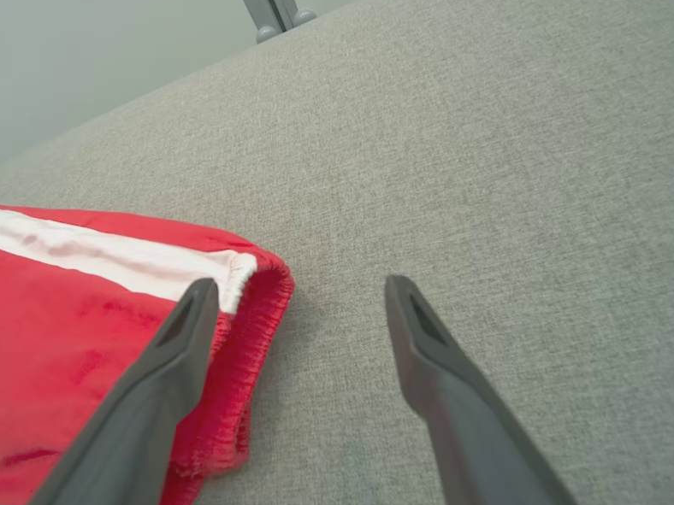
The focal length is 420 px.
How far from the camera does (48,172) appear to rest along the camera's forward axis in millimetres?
364

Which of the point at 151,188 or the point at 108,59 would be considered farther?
the point at 108,59

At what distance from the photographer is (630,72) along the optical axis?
0.696ft

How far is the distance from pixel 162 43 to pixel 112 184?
0.533 m

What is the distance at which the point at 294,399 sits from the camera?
17.1cm

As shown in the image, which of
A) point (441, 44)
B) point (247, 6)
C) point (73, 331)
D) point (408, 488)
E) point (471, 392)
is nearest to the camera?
point (471, 392)

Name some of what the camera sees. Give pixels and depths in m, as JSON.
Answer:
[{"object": "garment", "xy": [63, 324], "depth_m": 0.207}]

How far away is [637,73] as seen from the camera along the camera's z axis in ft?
0.690

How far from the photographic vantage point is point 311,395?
0.170 m

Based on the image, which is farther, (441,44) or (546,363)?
(441,44)

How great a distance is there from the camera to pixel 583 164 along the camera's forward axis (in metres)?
0.190

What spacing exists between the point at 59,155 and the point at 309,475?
390 mm

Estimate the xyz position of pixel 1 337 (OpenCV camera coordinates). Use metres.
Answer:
(-0.193, 0.049, 0.218)

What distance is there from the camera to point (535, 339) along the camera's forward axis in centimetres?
15.8

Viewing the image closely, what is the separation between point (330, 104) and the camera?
27.0 centimetres

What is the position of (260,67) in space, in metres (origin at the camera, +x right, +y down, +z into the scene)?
(-0.063, -0.153, 0.342)

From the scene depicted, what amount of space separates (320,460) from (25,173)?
0.415m

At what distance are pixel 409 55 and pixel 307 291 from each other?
17.6 cm
